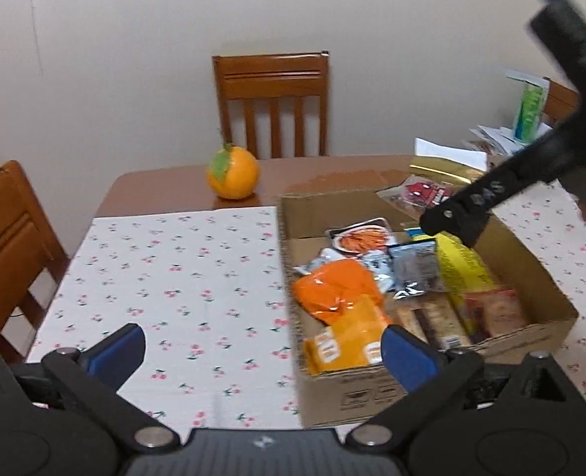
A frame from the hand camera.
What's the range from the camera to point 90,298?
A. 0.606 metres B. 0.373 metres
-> B
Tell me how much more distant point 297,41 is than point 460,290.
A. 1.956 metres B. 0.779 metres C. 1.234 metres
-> B
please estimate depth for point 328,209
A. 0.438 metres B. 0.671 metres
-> A
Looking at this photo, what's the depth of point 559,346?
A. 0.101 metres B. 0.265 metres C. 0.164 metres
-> B
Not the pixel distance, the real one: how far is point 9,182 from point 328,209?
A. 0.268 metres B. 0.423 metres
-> B
